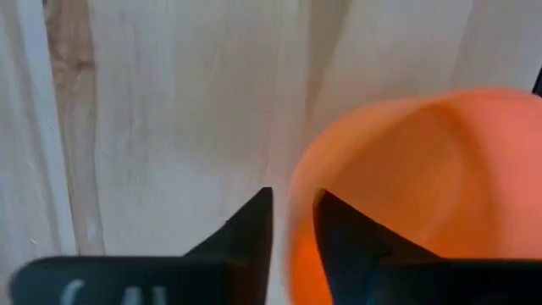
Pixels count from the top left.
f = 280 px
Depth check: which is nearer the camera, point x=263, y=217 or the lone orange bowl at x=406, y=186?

point x=263, y=217

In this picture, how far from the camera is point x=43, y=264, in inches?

1.3 inches

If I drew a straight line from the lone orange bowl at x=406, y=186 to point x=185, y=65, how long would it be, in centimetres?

12.0 centimetres

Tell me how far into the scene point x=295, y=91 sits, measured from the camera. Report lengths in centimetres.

12.5 centimetres

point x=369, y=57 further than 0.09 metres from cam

yes

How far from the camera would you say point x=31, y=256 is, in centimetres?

13.0 centimetres

